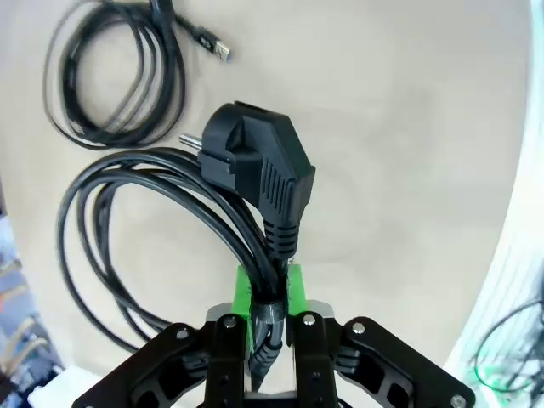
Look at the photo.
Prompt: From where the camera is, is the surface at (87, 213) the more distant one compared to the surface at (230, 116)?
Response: yes

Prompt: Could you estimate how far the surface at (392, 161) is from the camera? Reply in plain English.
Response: Relative to the camera, the surface at (392, 161) sits at a depth of 222 mm.

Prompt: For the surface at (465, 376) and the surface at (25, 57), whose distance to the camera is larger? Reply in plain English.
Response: Of the pair the surface at (465, 376) and the surface at (25, 57), the one farther out is the surface at (465, 376).

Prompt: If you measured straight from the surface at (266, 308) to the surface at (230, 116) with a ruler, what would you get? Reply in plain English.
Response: The direct distance between the surface at (266, 308) and the surface at (230, 116) works out to 82 mm.

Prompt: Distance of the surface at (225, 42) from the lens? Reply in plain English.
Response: The image puts the surface at (225, 42) at a depth of 210 mm.

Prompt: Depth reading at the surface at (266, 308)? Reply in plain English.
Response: The distance from the camera to the surface at (266, 308) is 132 mm.

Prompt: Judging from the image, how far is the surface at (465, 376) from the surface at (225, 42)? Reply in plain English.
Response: The surface at (465, 376) and the surface at (225, 42) are 660 mm apart.

